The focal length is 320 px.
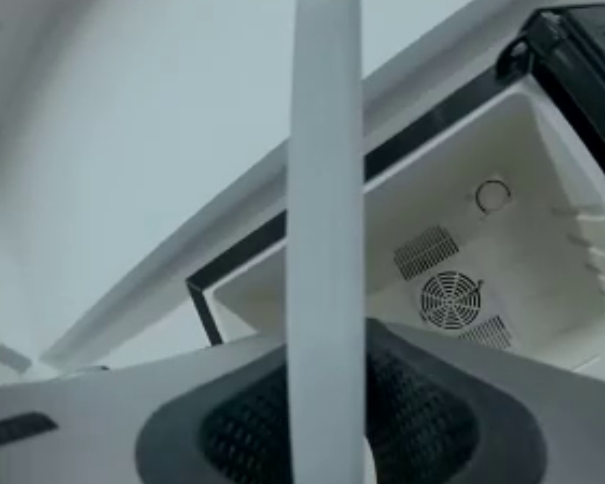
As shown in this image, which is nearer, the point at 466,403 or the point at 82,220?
the point at 466,403

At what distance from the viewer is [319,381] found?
0.076 metres

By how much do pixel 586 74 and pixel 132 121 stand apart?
1.283 metres

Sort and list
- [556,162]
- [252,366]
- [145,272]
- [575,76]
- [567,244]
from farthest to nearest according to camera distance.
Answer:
1. [145,272]
2. [567,244]
3. [556,162]
4. [575,76]
5. [252,366]

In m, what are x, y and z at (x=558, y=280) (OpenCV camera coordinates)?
(0.333, 0.067, 0.358)

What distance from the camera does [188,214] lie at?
37.75 inches

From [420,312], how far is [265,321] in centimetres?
22.0

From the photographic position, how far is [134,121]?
107.8 cm

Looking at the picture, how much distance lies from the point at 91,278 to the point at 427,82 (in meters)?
1.429

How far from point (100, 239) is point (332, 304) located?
4.601 feet

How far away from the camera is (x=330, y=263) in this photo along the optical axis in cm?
7.1

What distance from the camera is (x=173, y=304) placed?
1203 millimetres

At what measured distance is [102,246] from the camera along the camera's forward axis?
1.216 m

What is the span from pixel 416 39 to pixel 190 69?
0.707 metres

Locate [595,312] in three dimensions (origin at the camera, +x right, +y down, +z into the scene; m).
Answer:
(0.380, 0.116, 0.338)

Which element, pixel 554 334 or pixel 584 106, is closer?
pixel 584 106

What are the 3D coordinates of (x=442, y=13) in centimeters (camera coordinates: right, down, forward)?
(29.7, -48.9, 54.8)

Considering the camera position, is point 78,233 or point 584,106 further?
point 78,233

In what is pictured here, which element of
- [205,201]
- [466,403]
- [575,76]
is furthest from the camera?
[205,201]

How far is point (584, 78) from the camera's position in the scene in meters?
0.140

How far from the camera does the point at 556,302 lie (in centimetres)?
36.5

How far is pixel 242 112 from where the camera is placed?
82.8 cm

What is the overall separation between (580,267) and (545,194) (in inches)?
4.72
